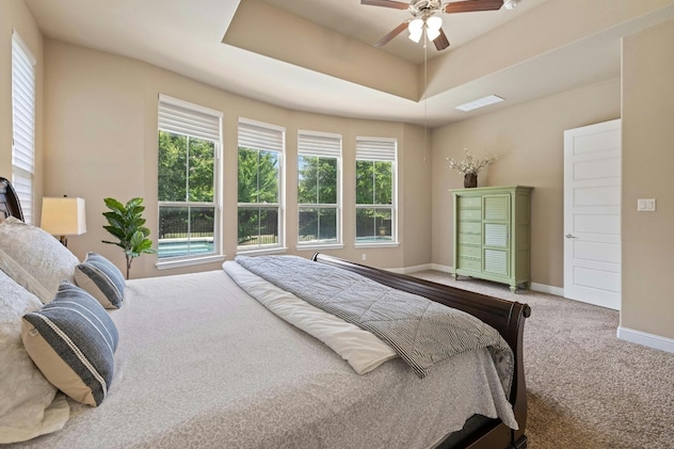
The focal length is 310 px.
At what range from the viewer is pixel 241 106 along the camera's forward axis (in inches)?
165

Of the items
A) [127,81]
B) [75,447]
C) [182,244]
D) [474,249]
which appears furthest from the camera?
[474,249]

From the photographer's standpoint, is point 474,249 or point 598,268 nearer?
point 598,268

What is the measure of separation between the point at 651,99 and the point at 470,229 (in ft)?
8.43

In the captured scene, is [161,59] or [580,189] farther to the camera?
[580,189]

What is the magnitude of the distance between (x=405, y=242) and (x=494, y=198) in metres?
1.69

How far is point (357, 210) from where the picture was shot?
5.42 metres

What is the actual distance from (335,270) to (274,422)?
4.45 ft

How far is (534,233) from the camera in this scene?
4.49 metres

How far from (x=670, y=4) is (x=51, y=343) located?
167 inches

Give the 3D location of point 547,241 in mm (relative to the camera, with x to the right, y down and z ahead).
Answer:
(2975, 242, 4337)

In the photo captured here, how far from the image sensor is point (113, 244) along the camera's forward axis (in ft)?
10.1

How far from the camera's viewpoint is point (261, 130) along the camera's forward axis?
176 inches

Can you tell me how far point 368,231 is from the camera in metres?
5.51

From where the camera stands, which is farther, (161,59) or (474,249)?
(474,249)

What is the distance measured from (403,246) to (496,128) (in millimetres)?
2451

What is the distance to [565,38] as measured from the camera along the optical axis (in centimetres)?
298

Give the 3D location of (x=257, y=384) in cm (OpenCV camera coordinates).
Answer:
(-23, 47, 89)

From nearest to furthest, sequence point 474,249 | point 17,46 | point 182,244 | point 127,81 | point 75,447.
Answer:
point 75,447 → point 17,46 → point 127,81 → point 182,244 → point 474,249

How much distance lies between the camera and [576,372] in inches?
86.0

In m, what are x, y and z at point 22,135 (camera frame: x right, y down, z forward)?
(-2.49, -0.70, 2.41)

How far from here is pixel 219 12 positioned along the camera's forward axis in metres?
2.54

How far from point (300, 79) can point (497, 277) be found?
12.6ft
